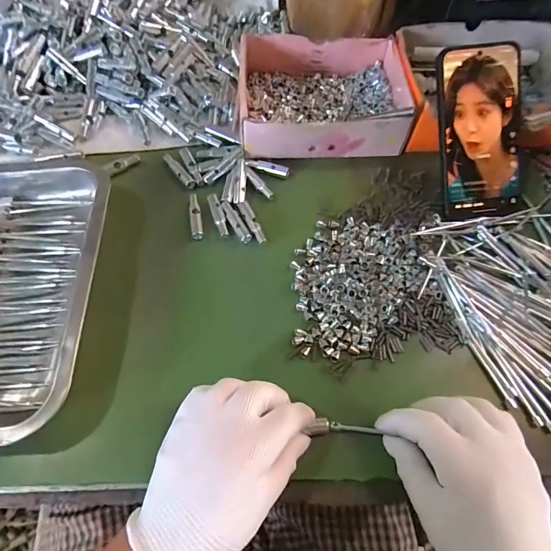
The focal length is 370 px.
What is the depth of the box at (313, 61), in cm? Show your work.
Edges: (238, 98), (413, 98)
Physical size across the view ≈ 19.7 cm
Size in the image = 413 − 238 = 175 px
Depth = focal length × physical size ÷ size in the image = 370 × 19.7 ÷ 175 = 41.7 cm
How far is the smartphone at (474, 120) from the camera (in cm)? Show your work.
Edges: (479, 44), (478, 216)
Physical size across the view ≈ 16.7 cm
Size in the image = √((479 − 478)² + (216 − 44)²) = 172 px
Depth = focal length × physical size ÷ size in the image = 370 × 16.7 ÷ 172 = 35.9 cm
